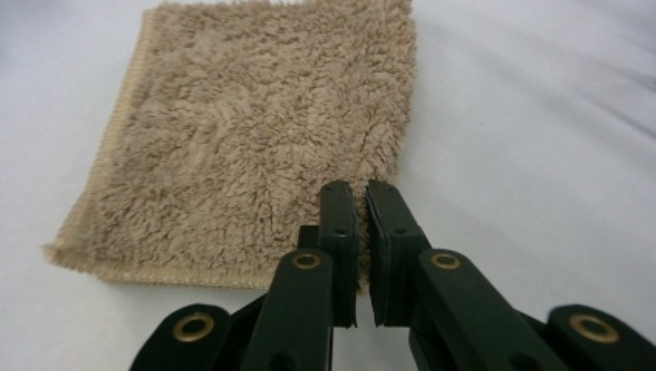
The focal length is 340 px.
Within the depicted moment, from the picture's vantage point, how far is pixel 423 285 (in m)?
0.066

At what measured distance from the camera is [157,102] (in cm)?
13.3

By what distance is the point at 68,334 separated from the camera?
125 mm

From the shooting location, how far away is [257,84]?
12.9 centimetres

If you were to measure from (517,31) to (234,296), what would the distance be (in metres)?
0.169

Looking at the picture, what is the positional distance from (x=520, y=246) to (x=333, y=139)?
0.077 metres

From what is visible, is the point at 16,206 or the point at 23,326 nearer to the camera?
the point at 23,326

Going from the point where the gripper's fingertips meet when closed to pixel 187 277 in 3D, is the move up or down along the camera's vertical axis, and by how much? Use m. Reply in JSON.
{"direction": "down", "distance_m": 0.021}

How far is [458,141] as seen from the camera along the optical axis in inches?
5.47

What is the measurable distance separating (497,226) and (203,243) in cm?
10.2

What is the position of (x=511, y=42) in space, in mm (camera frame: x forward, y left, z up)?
(157, -86, 67)

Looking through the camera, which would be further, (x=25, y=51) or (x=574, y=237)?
(x=25, y=51)

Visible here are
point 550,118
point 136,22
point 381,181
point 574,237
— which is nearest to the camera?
point 381,181

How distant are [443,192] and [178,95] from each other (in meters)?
0.111

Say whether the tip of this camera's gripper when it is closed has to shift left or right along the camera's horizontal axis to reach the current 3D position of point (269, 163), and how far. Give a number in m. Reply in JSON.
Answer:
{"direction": "left", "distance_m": 0.027}

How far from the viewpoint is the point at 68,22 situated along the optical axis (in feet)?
0.661

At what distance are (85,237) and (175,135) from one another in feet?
0.150

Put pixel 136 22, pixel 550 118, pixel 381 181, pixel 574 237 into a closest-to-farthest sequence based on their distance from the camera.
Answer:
pixel 381 181
pixel 574 237
pixel 550 118
pixel 136 22

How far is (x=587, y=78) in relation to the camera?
0.144 meters

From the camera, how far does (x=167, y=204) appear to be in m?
0.104

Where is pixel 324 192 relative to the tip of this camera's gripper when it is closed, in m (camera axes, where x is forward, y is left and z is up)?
(-0.022, 0.010, 0.005)

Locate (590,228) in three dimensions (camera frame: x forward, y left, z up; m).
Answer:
(0.119, -0.094, -0.015)

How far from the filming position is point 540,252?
0.118 meters

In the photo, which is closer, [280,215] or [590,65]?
[280,215]

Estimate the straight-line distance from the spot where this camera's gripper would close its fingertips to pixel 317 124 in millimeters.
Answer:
29

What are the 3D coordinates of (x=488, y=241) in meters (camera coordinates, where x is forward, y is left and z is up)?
(0.121, -0.058, -0.021)

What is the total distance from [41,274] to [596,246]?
212 mm
